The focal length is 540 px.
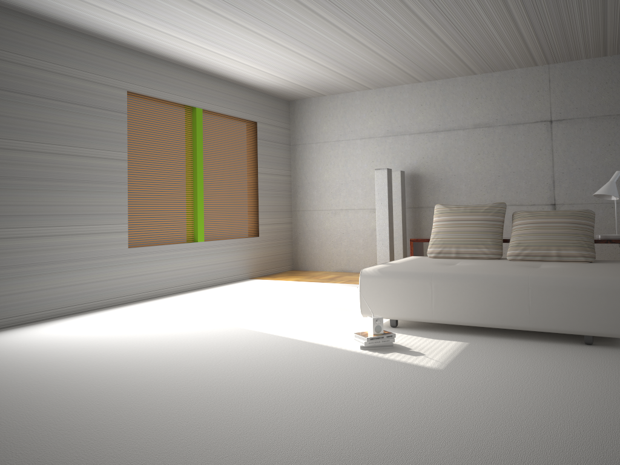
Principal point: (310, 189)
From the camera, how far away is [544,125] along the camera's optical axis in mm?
7851

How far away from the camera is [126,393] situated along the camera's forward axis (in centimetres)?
318

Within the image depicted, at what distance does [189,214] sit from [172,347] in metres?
3.63

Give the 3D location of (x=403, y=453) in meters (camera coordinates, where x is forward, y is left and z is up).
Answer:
(2.31, -0.40, -1.14)

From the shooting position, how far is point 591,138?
297 inches

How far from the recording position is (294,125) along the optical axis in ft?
32.6

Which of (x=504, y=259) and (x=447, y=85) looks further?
(x=447, y=85)

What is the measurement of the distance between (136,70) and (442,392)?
539 centimetres

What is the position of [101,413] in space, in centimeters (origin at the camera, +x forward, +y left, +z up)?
(287, 112, -120)

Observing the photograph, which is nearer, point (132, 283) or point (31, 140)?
point (31, 140)

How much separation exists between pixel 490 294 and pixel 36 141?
15.2ft

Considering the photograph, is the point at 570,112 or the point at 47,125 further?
the point at 570,112

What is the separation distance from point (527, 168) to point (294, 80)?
3788 mm

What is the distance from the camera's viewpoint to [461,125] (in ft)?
27.7

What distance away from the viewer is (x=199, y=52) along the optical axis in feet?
22.7

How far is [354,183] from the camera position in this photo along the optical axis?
9.31 meters

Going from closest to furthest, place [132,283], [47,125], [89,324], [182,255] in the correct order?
[89,324] → [47,125] → [132,283] → [182,255]

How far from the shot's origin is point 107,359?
3.95m

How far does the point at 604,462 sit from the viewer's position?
7.19ft

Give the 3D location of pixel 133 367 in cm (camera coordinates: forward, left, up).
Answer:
(371, 122, -124)

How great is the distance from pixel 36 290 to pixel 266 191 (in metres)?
4.38

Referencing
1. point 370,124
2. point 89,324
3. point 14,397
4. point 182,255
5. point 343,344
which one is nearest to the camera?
point 14,397

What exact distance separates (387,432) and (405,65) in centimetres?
604
